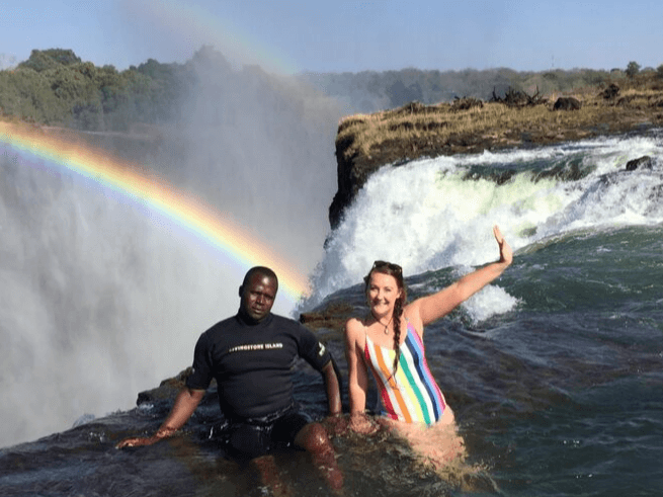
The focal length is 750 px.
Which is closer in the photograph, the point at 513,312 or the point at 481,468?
the point at 481,468

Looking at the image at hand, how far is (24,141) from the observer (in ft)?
99.4

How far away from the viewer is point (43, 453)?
5869 millimetres

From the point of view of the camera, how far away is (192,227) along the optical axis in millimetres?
37198

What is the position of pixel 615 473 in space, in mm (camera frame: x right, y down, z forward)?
(1812, 1432, 4790)

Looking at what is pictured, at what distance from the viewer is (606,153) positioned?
1947 cm

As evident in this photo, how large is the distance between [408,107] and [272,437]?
107 feet

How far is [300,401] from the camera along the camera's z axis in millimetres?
6928

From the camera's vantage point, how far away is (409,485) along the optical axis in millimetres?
4755

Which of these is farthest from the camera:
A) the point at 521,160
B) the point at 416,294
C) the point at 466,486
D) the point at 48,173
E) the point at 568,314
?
the point at 48,173

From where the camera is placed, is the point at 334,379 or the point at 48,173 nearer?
the point at 334,379

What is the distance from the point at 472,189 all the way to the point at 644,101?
56.3 feet

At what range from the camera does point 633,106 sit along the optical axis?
31.6 m

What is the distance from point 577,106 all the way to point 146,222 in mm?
19280

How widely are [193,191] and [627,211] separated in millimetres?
50179

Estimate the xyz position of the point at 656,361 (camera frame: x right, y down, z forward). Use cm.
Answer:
(300, 105, 694)

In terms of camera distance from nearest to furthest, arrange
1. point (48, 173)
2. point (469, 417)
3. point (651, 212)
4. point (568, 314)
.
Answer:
point (469, 417) < point (568, 314) < point (651, 212) < point (48, 173)

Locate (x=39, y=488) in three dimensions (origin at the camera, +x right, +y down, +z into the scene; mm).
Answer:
(-1972, 1623, 5110)

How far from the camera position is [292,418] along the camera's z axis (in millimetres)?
5385

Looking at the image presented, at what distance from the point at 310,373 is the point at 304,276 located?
3735 centimetres

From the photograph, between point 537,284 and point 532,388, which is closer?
point 532,388

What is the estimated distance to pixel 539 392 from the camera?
6.46 meters

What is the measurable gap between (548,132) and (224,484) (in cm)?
2474
